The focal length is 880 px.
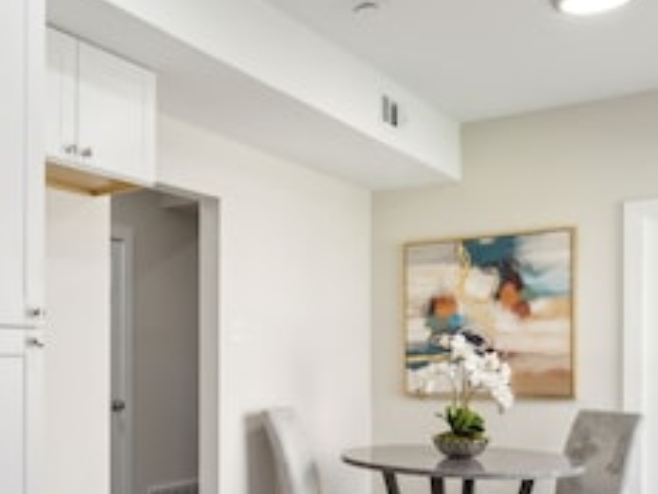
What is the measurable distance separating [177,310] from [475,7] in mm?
3128

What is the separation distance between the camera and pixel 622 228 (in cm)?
530

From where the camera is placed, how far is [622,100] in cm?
541

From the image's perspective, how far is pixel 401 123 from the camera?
4914 mm

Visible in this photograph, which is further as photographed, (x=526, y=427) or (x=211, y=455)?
(x=526, y=427)

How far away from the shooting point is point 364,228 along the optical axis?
5874 mm

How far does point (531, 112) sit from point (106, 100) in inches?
124

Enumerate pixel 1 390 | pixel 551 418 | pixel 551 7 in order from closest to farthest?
pixel 1 390 → pixel 551 7 → pixel 551 418

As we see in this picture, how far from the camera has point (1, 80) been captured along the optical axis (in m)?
2.22

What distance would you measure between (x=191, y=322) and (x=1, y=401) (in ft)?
13.9

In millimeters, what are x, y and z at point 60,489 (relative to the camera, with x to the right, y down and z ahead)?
(-1023, 937, 3207)

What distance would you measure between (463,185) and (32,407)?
3.89 m

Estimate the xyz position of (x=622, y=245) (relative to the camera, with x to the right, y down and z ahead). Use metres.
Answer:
(1.49, 0.03, 5.29)

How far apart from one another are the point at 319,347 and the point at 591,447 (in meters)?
1.48

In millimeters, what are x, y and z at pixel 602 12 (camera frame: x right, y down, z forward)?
(1049, -922, 4154)

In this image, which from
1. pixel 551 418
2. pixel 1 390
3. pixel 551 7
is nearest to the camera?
pixel 1 390

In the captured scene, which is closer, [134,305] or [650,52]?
[650,52]

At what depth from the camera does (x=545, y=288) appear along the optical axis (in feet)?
17.8

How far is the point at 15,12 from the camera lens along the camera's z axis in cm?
228

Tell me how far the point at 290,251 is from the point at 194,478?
2.25m

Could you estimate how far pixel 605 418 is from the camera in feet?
16.4

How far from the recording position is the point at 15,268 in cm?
220
